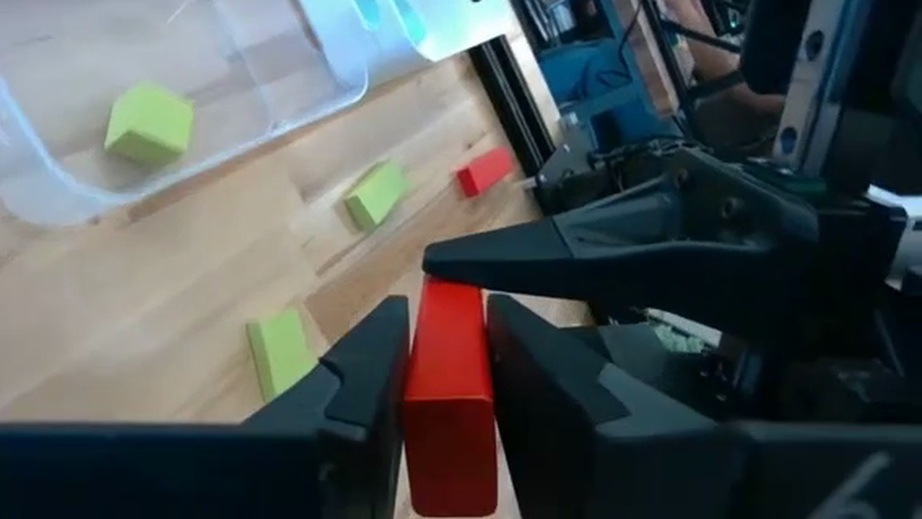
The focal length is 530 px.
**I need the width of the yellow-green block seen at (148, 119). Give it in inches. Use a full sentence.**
The yellow-green block seen at (148, 119) has a width of 1.7 inches.

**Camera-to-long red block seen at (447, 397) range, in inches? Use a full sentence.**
From the viewpoint of this photo, the long red block seen at (447, 397) is 3.1 inches away.

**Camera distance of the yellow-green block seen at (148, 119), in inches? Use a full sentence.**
The yellow-green block seen at (148, 119) is at a depth of 10.3 inches.

